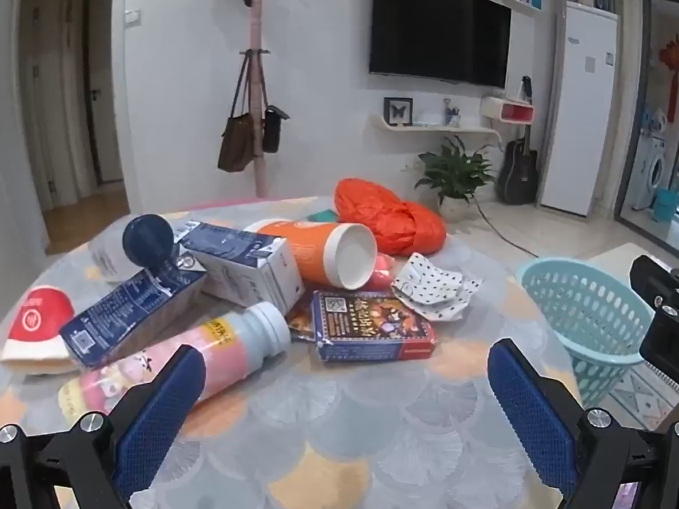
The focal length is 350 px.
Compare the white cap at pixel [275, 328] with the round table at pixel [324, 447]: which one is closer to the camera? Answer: round table
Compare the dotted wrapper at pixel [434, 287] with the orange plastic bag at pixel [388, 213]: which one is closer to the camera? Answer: dotted wrapper
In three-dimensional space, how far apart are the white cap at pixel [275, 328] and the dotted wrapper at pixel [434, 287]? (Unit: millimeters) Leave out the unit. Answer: 143
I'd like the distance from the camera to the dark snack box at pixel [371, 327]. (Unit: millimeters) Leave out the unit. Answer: 250
